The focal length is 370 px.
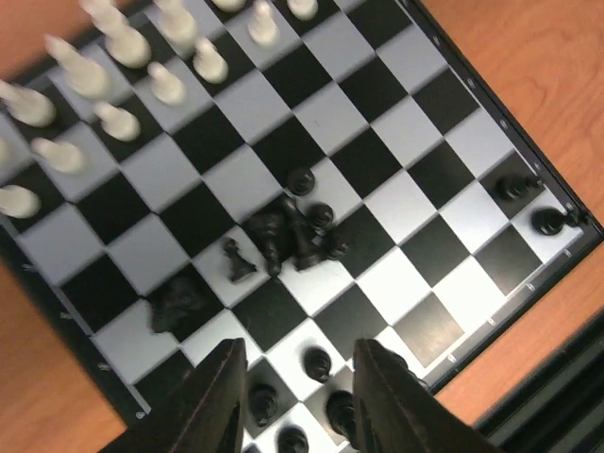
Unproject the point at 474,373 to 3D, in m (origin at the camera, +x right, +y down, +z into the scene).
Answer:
(0.106, 0.087, 0.220)

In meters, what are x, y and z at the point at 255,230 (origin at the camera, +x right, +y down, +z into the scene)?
(-0.022, 0.001, 0.188)

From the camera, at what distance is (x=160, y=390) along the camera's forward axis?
190mm

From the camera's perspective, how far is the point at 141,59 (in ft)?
0.665

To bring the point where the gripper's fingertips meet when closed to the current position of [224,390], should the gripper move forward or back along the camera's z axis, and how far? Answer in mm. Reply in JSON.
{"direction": "back", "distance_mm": 27}

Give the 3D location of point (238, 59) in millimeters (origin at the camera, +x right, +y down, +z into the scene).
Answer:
(-34, -96, 209)

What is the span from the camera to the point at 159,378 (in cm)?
19.0

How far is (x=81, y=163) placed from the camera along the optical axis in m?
0.196

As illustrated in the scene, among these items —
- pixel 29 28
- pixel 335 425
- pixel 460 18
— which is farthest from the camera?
pixel 460 18

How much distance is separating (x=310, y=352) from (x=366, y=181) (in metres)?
0.099

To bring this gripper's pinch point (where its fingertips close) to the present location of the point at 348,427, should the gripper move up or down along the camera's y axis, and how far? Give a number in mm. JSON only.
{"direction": "down", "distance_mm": 63}

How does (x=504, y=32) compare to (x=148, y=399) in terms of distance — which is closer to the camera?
(x=148, y=399)

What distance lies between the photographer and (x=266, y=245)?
191 mm

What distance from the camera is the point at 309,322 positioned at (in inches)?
7.83

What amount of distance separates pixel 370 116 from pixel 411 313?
4.50 inches

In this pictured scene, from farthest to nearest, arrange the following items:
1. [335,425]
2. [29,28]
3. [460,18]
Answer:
[460,18]
[29,28]
[335,425]

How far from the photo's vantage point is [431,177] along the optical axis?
213 mm

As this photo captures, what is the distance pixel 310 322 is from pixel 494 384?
12.2cm

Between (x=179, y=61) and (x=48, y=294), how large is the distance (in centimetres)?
14.4

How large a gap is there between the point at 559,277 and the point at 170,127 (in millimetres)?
239

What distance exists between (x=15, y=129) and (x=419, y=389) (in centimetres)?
23.1

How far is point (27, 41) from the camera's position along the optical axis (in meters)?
0.217

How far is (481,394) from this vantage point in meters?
0.219

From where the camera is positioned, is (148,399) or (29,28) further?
(29,28)

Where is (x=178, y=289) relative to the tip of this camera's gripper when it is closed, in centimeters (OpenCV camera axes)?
(-6.1, -0.4, 8.9)

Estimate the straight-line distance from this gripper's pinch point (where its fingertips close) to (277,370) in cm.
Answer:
10.9

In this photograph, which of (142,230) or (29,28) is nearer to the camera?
(142,230)
